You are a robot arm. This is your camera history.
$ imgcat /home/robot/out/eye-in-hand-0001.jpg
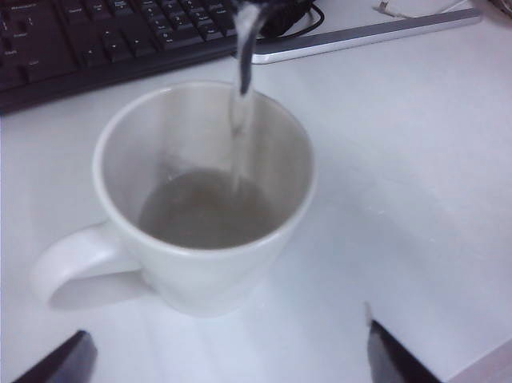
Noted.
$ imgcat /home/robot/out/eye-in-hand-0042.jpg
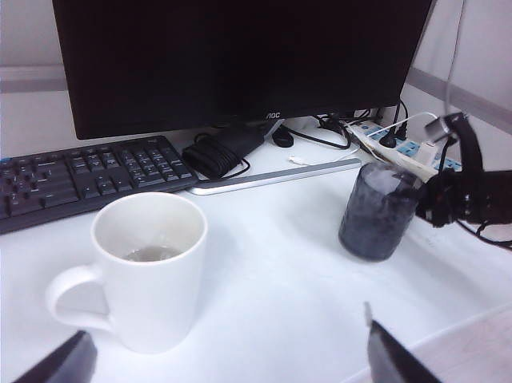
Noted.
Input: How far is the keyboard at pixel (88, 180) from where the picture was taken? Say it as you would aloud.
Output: Eighteen inches.
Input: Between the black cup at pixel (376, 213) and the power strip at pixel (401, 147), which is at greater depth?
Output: The power strip.
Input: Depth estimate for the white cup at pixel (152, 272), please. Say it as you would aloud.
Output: Ten inches.
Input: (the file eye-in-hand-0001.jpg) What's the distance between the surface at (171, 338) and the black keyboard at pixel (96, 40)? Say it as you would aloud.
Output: Ten inches.
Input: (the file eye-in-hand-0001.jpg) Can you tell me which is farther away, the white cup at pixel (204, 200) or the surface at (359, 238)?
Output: The surface at (359, 238).
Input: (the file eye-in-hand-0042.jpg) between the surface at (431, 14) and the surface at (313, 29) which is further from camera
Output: The surface at (431, 14).
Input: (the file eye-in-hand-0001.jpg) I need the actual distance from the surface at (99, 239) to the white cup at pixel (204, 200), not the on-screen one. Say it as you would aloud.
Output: Three inches.
